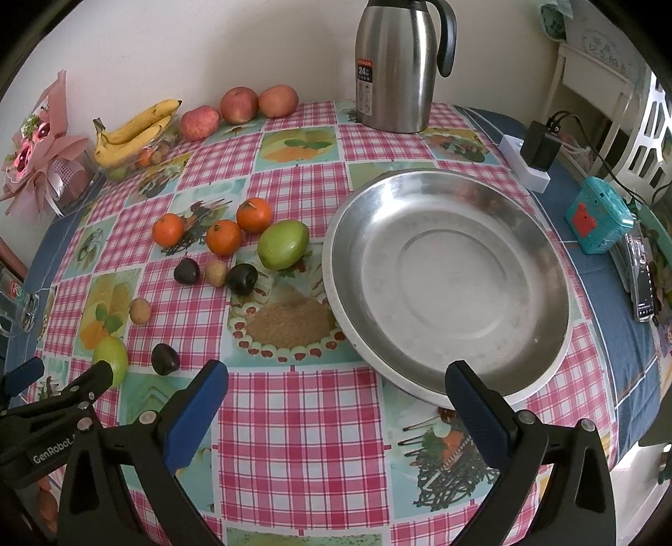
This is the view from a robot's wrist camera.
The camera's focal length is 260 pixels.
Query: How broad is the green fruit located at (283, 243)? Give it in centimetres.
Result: 4.7 centimetres
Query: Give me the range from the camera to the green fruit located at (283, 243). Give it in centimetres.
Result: 20.5 centimetres
